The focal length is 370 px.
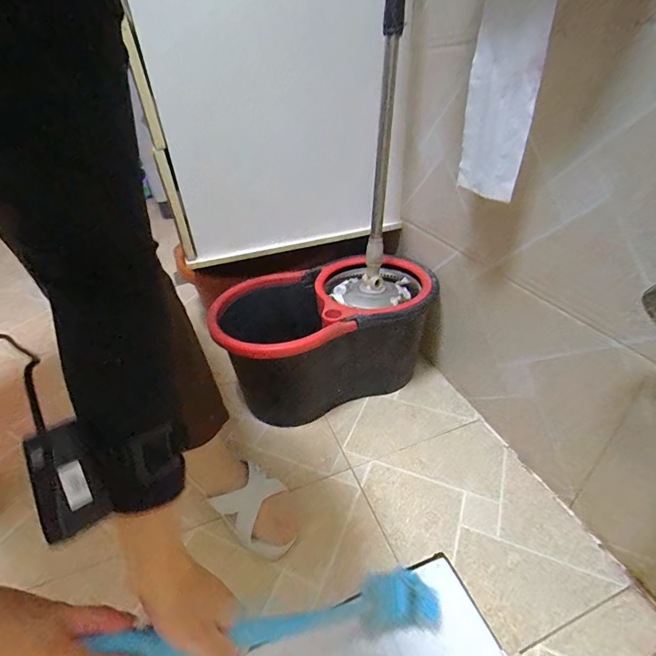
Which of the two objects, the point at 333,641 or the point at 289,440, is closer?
the point at 333,641

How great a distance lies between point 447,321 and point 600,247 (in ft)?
1.094

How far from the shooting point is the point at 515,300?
569 mm

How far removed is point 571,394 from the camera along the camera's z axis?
0.525 metres

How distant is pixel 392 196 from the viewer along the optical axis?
0.791m

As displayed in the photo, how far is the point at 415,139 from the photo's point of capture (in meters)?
0.683

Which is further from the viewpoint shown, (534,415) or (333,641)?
(534,415)

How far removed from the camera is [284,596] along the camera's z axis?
0.486 metres

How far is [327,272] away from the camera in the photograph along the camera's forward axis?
30.47 inches

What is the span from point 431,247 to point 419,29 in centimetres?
36.0

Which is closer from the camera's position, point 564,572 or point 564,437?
point 564,572

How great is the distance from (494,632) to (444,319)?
0.496 metres

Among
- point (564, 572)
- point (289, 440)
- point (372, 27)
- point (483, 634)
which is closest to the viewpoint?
point (483, 634)

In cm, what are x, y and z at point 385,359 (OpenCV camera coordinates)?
(11.1, 6.0, 72.0)

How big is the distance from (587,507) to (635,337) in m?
0.283

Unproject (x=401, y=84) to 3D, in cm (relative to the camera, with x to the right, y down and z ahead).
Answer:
(13.4, -44.2, 67.8)

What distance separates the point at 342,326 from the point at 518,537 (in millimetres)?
405

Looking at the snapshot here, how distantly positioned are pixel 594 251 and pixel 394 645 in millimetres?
532

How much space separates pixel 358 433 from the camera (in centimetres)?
70.9

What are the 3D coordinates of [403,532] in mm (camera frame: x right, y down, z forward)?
(112, 303, 553)

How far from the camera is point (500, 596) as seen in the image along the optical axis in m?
0.483

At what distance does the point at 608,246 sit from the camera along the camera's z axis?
430 millimetres

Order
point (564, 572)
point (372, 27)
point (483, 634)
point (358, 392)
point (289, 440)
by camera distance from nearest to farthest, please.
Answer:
1. point (483, 634)
2. point (564, 572)
3. point (372, 27)
4. point (289, 440)
5. point (358, 392)
